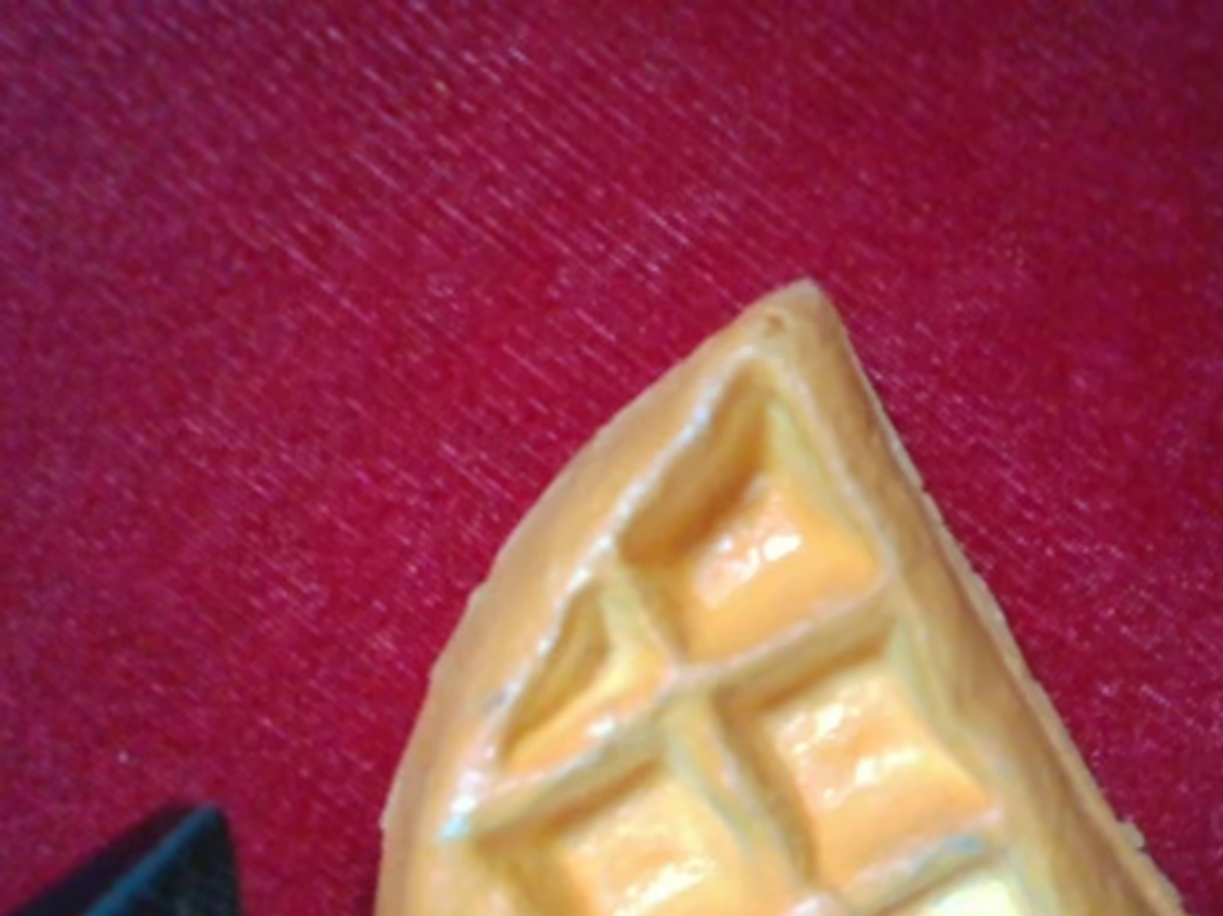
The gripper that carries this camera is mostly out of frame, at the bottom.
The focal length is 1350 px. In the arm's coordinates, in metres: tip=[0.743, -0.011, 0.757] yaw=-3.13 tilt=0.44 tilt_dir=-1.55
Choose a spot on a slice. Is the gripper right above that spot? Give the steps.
Slice: pixel (744, 805)
Going straight down, the gripper lands at: (765, 892)
Error right in the picture: about -0.002 m
Error up in the picture: about 0.008 m
Picture right, in the arm's axes = (cos(yaw), sin(yaw)) = (cos(-3.13), sin(-3.13)) = (-1.000, -0.012)
Picture up, in the arm's axes = (-sin(yaw), cos(yaw)) = (0.012, -1.000)
Move = error right * picture right + error up * picture up = -0.002 * (-1.000, -0.012) + 0.008 * (0.012, -1.000) = (0.002, -0.008) m
New position = tip + move = (0.743, -0.011) + (0.002, -0.008) = (0.745, -0.019) m
Distance to move = sqrt(0.002^2 + (-0.008)^2) = 0.008 m
Lined up (within 0.02 m)? 0.008 < 0.02, so yes
